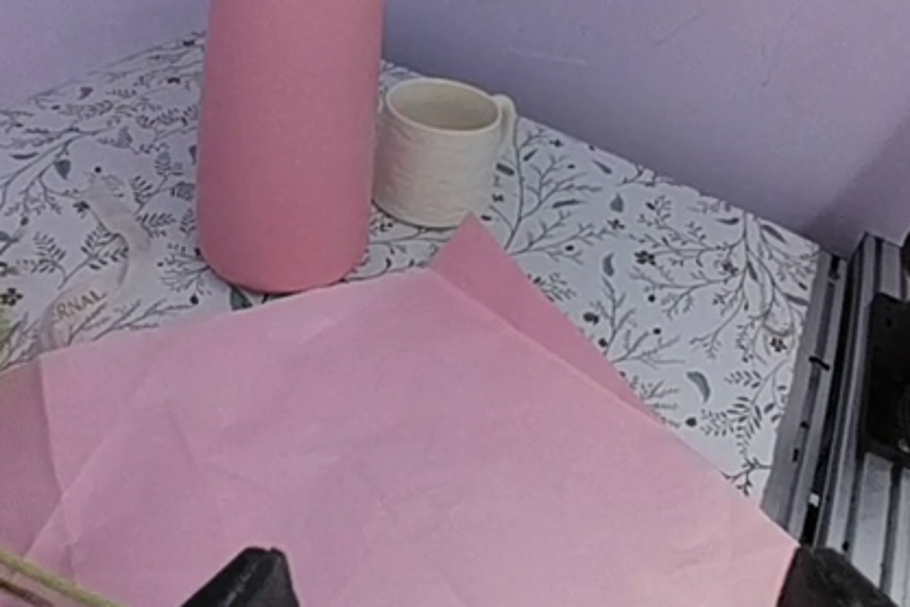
Mirror this picture across its horizontal midline: is the vase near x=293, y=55 now left or right of centre?
Left.
Before grasping, the arm should get the vase into the image centre. Should the camera yaw left or right?
Left.
